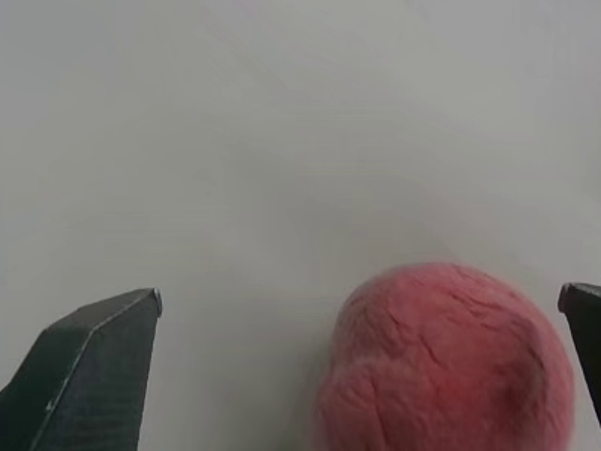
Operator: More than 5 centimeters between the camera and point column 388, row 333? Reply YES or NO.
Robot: YES
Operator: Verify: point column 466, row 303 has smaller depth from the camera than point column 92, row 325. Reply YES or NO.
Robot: NO
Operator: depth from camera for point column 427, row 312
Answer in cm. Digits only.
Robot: 10.3
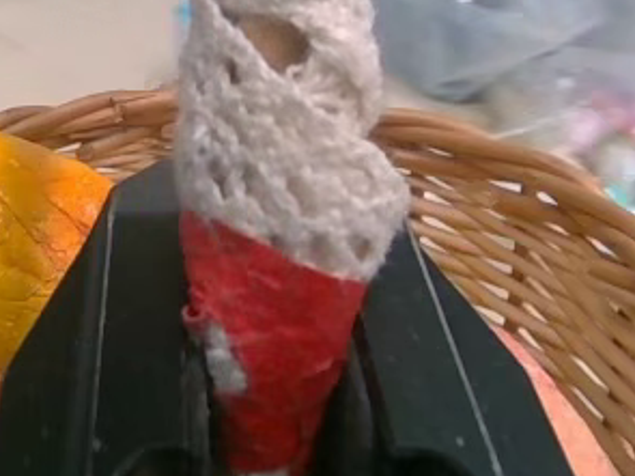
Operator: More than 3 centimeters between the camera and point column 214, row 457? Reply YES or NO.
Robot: YES
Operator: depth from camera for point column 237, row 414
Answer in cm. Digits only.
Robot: 6.4
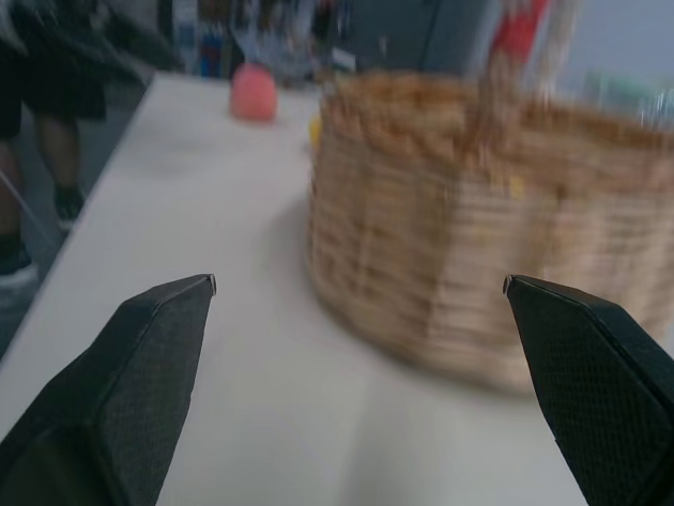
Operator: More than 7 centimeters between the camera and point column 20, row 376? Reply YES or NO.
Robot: YES
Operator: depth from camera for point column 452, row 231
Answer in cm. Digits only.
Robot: 16.2
